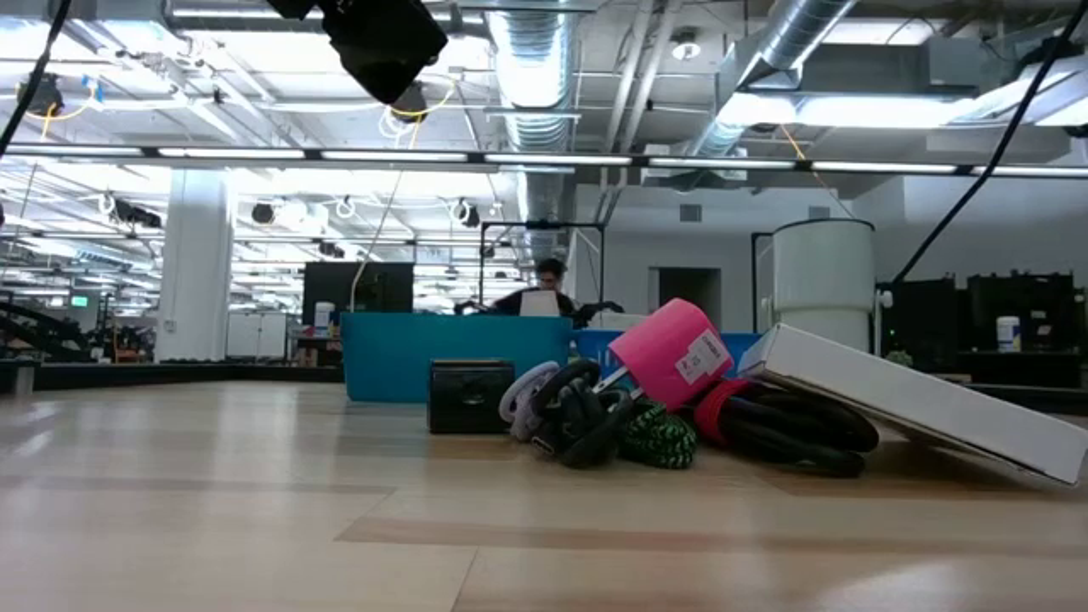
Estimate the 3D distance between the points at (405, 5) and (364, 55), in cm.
3.6
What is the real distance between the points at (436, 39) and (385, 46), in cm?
3.3
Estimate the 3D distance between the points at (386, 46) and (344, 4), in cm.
4.9
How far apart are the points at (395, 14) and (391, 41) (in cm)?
1.8
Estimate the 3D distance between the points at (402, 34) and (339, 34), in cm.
4.6
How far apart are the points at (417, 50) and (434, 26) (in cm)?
1.4
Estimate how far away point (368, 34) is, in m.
0.29
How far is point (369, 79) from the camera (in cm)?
33.8
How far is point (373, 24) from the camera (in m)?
0.29
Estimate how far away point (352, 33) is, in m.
0.29
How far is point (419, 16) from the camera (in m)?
0.28
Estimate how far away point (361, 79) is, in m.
0.34
